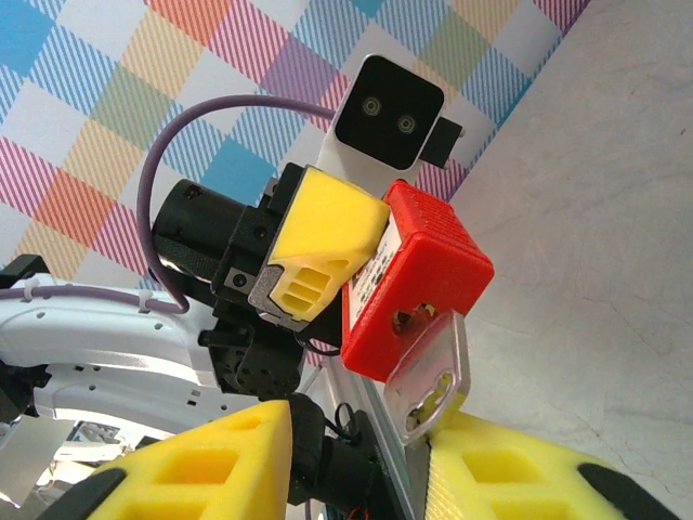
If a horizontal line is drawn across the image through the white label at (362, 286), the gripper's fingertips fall below it.
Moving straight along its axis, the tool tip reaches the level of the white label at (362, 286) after 3 centimetres.
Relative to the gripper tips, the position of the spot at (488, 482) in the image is lower.
